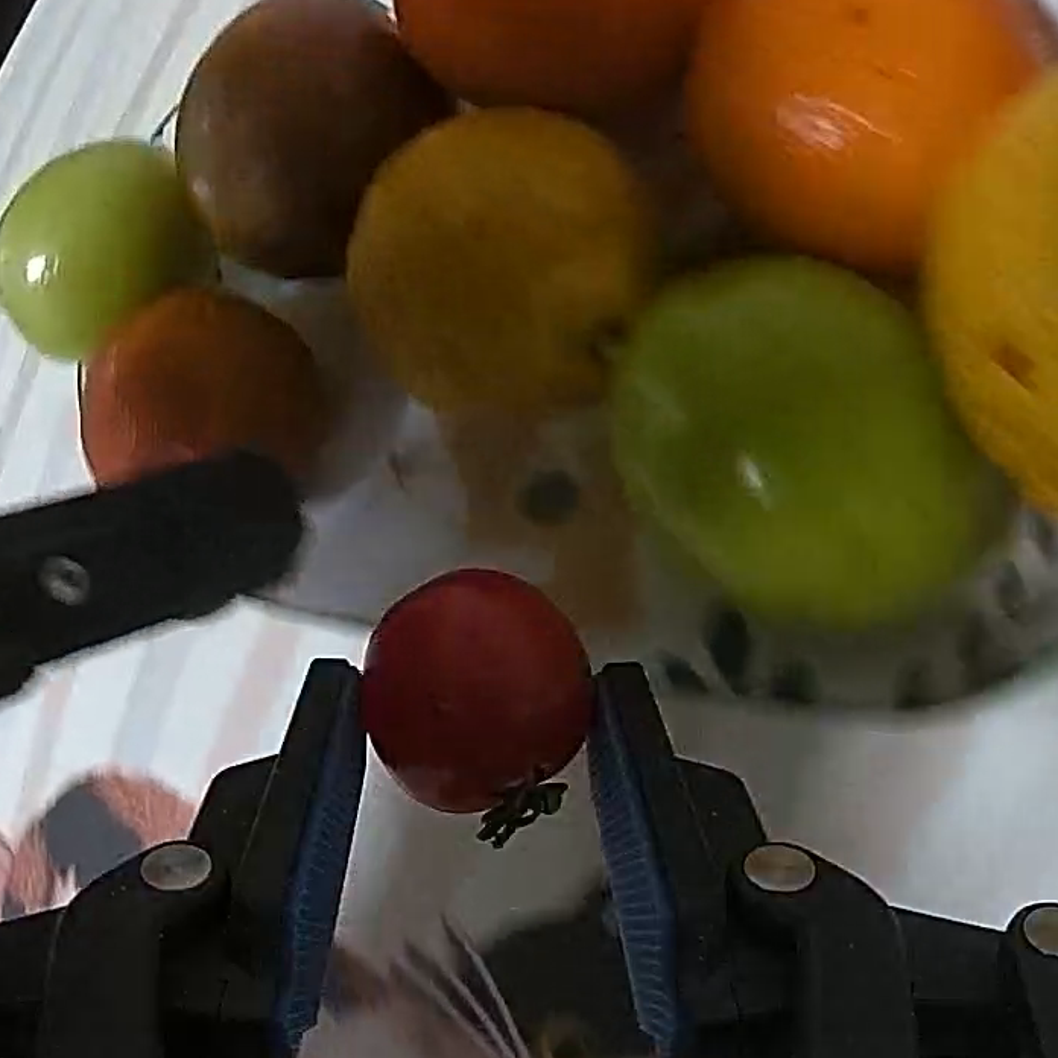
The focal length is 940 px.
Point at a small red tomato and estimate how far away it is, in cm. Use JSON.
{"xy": [475, 675], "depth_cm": 11.4}
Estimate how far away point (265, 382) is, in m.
0.194
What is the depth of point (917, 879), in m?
0.146
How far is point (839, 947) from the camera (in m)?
0.061
